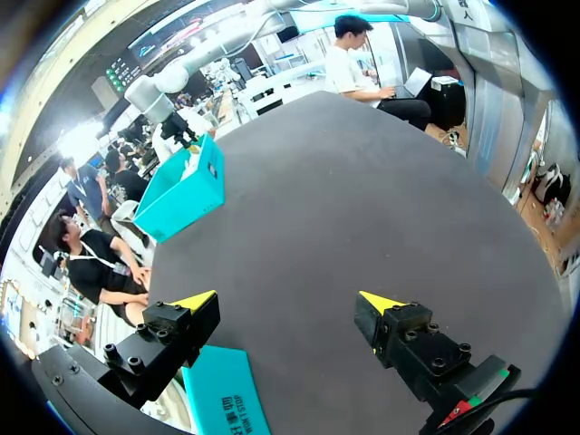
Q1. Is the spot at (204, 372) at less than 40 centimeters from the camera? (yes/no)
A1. Yes.

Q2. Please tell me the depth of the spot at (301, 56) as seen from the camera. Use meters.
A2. 3.921

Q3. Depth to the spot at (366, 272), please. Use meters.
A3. 0.288

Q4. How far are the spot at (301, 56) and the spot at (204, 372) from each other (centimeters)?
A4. 615.8

